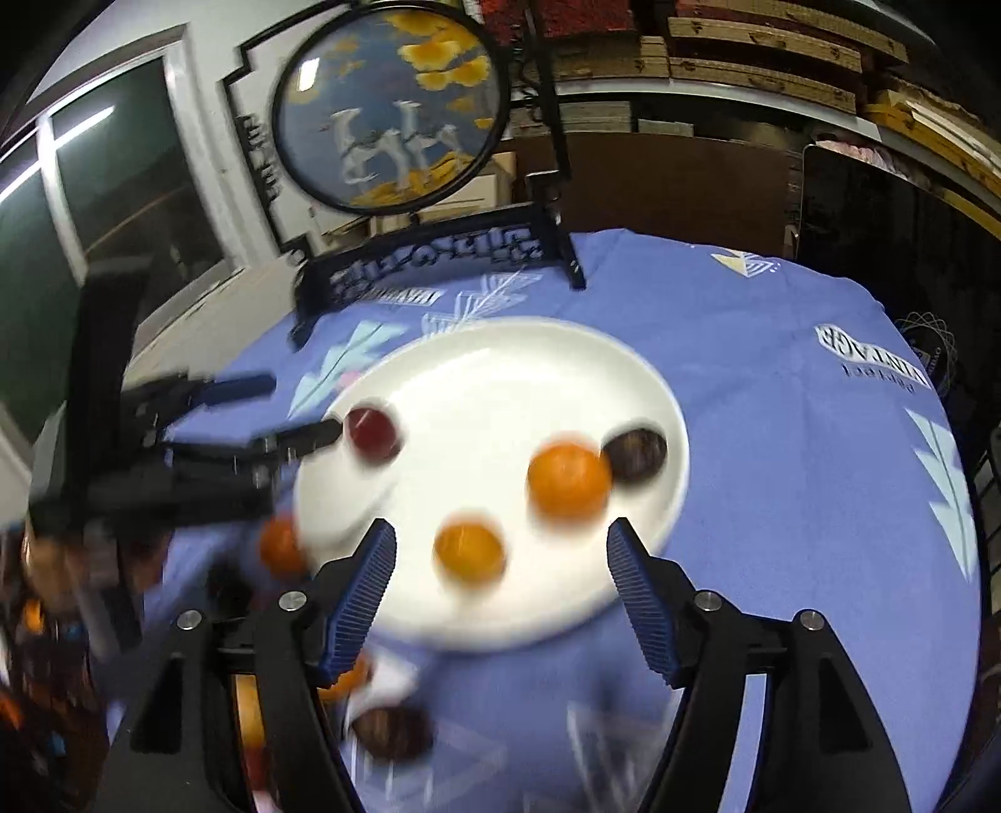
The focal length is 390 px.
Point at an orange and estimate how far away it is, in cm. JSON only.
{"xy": [568, 475], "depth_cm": 19.4}
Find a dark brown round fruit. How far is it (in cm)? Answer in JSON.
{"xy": [637, 453], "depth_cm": 20.7}
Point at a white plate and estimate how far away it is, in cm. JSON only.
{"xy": [477, 396], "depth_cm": 30.3}
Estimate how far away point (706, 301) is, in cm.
36.3
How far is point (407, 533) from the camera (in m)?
0.23
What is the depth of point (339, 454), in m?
0.27
